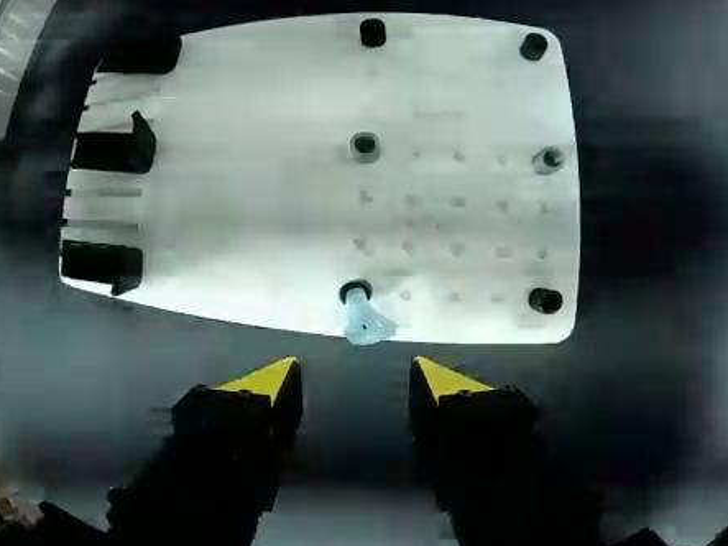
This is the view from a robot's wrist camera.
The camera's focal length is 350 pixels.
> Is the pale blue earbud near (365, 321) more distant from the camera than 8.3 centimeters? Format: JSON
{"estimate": true}
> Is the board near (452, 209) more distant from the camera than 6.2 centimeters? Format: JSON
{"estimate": true}
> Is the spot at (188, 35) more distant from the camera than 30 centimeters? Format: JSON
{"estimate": false}
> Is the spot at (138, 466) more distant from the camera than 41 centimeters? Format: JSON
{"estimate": false}
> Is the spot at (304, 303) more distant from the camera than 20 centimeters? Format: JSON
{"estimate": false}
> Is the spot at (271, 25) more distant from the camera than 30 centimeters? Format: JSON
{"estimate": false}
